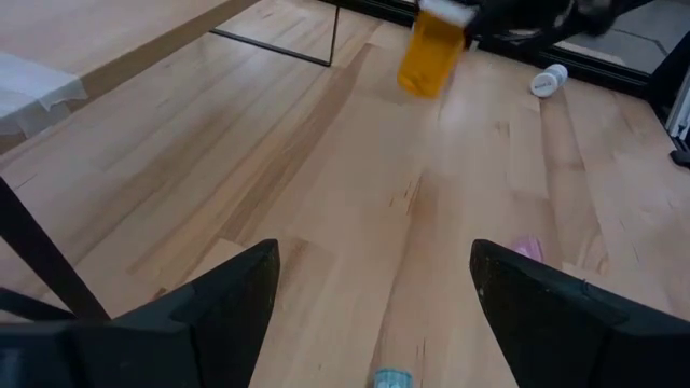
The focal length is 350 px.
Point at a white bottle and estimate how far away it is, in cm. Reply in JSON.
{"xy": [552, 77], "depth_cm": 52.2}
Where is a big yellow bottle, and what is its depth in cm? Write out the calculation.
Pixel: (437, 43)
Edge pixels: (411, 41), (459, 55)
Apparent size = sqrt((459 - 411)^2 + (55 - 41)^2) = 50 px
Real size: about 3.9 cm
Depth = focal length * real size / apparent size = 350 * 3.9 / 50 = 27.3 cm
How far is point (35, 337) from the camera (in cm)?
3.4
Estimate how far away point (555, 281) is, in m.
0.076
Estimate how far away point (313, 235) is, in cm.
28.4
